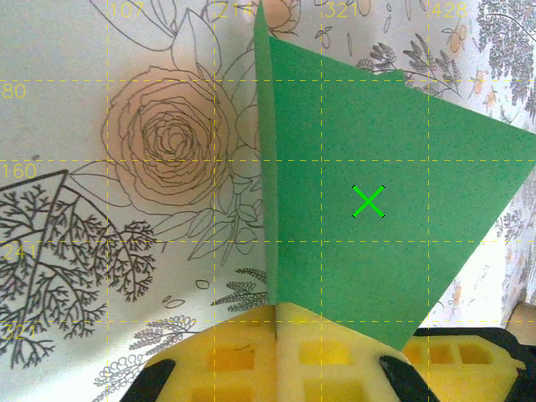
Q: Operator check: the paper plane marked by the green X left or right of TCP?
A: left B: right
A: B
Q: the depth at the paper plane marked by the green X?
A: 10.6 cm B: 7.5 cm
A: A
